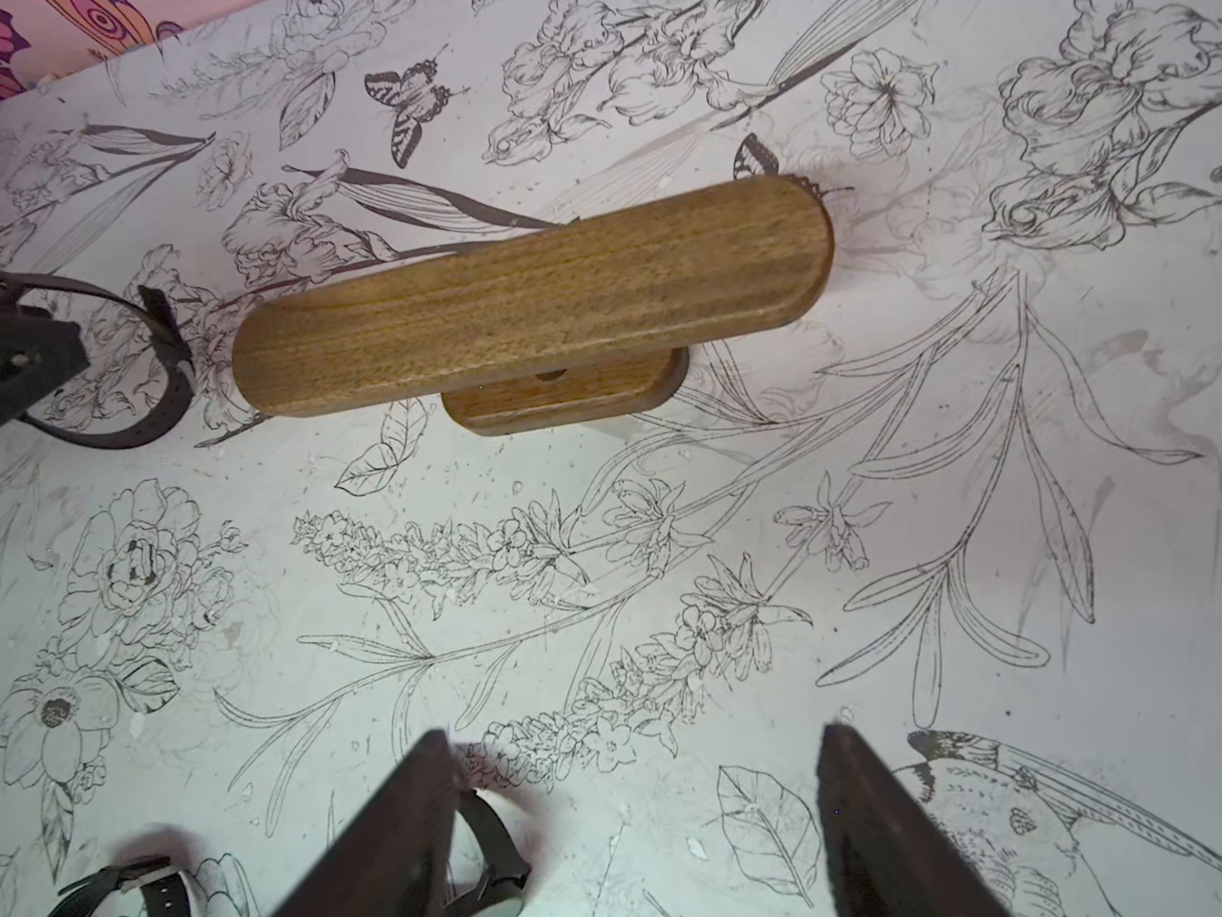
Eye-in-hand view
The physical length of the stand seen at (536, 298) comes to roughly 24.3 centimetres.
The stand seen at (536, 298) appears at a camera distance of 22.8 centimetres.
